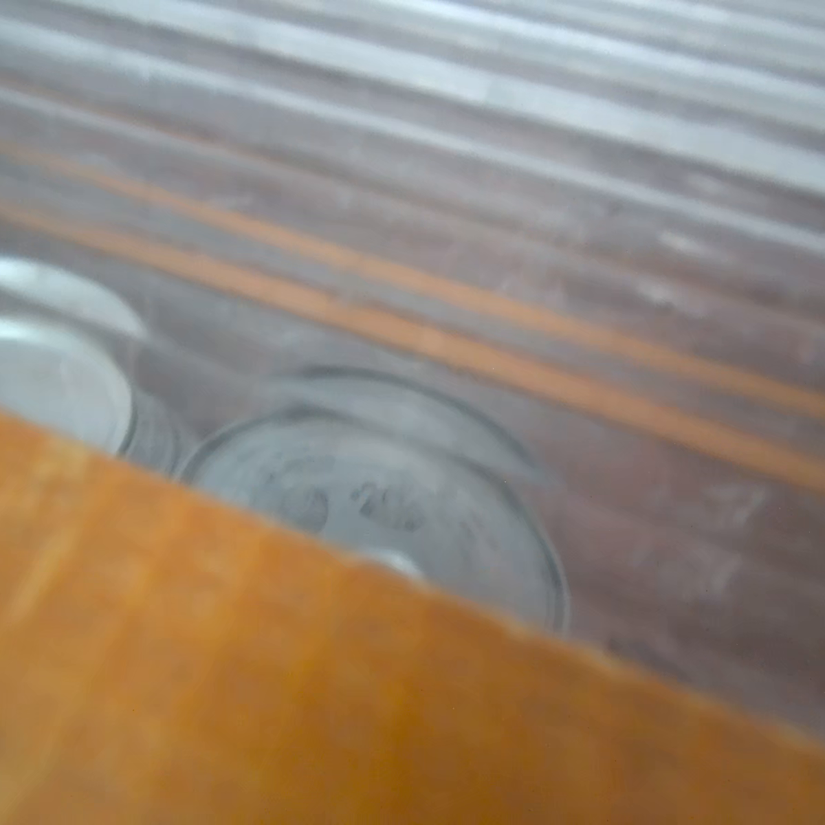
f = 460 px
Considering the lid at (40, 282) and the short labelled tin at (407, 505), the one nearest the gripper tips turns out to be the short labelled tin.
